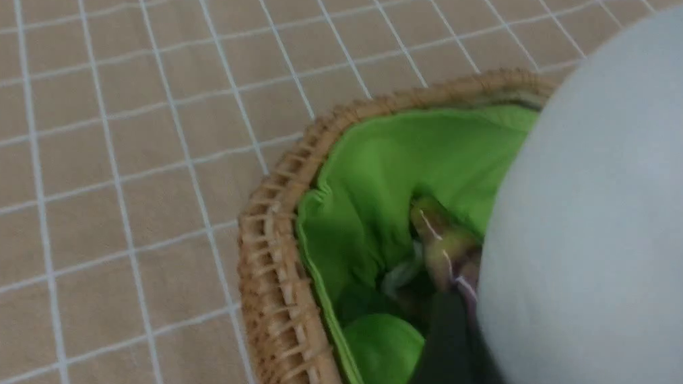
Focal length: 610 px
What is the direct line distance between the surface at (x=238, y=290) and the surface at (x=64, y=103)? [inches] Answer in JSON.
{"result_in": 6.9}

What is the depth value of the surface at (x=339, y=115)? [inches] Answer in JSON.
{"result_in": 8.9}

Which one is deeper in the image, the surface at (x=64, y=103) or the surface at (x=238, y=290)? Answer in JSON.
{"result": "surface at (x=64, y=103)"}

